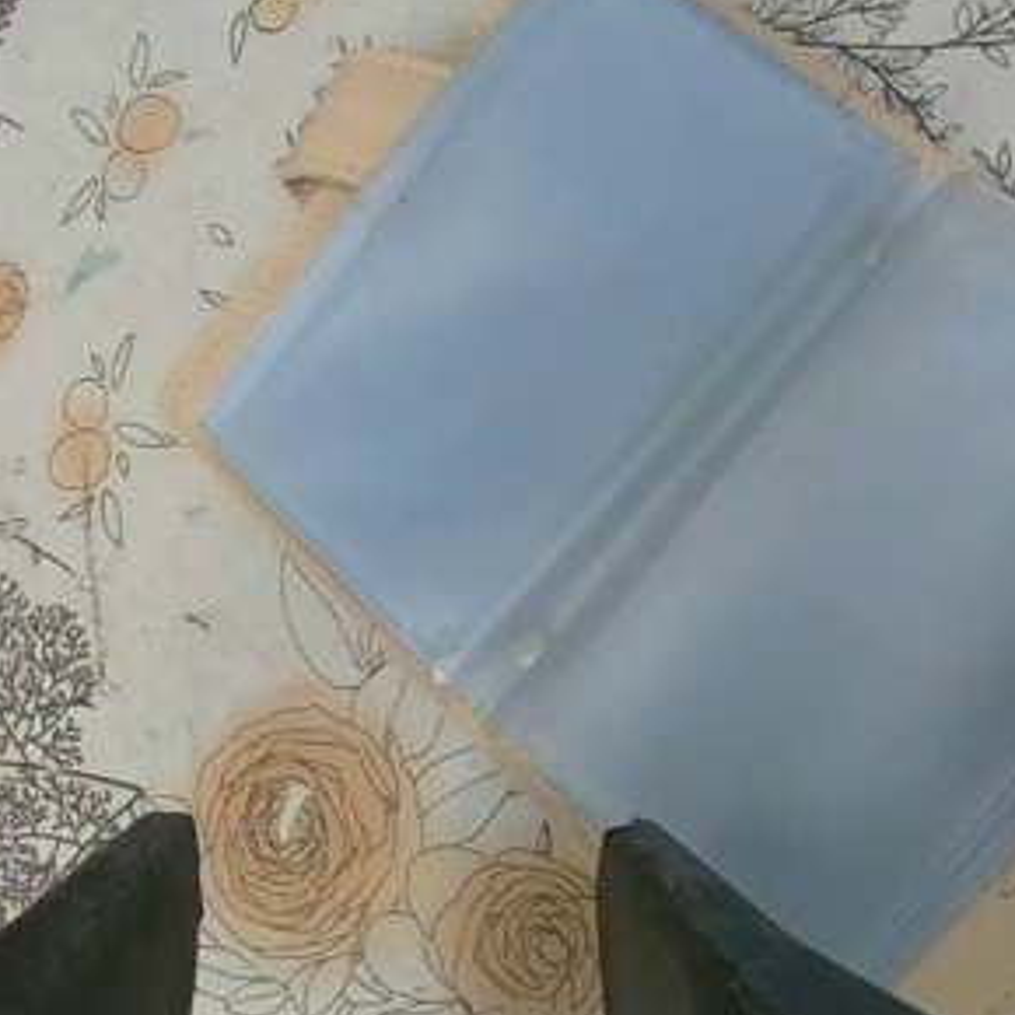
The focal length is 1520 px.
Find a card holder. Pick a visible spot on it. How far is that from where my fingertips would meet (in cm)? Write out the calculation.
Where the fingertips would meet: pixel (394, 854), depth ~ 14.9 cm
Card holder: pixel (796, 491), depth ~ 20.2 cm
Ahead = object depth - fingertip depth = 20.2 - 14.9 = 5.3 cm
Right of the fingertips ~ 5.3 cm
Down from the fingertips ~ -4.2 cm
Distance = sqrt(ahead**2 + right**2 + down**2) = sqrt(5.3**2 + 5.3**2 + (-4.2)**2) = 8.6 cm
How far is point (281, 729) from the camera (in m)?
0.239
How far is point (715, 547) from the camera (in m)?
0.205
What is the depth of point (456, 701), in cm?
22.1
